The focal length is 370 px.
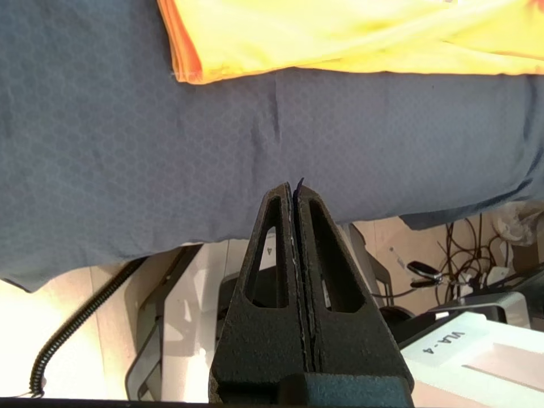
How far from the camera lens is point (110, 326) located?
2.385 feet

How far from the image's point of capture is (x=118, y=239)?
0.257 meters

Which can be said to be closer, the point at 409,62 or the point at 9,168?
the point at 9,168

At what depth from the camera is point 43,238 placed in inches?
8.98

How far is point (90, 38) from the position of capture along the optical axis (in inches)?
7.81

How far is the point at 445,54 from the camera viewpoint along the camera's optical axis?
0.353 metres

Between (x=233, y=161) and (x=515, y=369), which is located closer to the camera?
(x=233, y=161)

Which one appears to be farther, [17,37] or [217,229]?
[217,229]

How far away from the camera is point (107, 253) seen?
0.883ft

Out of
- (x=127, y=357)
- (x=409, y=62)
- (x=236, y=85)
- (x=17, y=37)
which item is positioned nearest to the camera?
(x=17, y=37)

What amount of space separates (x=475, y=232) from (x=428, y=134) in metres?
1.147

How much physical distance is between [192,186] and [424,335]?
1.086ft

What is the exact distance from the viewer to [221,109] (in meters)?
0.243

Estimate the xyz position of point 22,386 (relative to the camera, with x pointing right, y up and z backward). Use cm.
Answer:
(-46.0, -33.6, -65.1)

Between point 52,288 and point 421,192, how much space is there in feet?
2.152

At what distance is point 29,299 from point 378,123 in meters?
0.677

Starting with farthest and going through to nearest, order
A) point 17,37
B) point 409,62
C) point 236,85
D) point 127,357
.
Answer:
point 127,357, point 409,62, point 236,85, point 17,37

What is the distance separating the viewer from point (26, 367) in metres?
0.653

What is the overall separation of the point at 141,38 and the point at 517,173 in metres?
0.478

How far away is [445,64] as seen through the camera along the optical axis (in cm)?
35.8

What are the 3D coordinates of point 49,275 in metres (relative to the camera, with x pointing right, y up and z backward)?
(-0.170, -0.054, -0.271)

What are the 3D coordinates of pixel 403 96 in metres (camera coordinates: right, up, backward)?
(0.117, 0.097, -0.338)

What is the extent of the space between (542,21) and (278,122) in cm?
38.7
